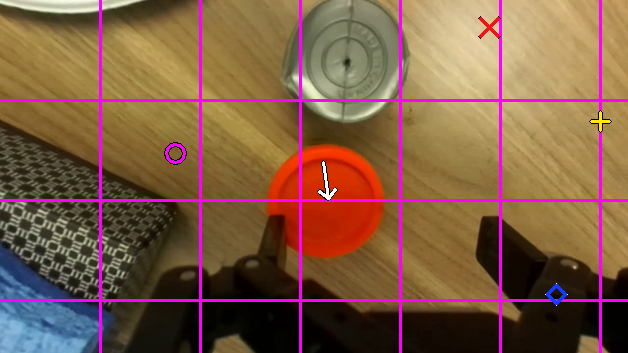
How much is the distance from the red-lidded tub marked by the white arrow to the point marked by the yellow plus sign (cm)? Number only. 17.0
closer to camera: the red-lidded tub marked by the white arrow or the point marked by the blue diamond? point marked by the blue diamond
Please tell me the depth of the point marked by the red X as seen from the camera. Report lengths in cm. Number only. 18.9
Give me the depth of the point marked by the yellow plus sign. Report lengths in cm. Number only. 20.6
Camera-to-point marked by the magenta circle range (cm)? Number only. 20.4
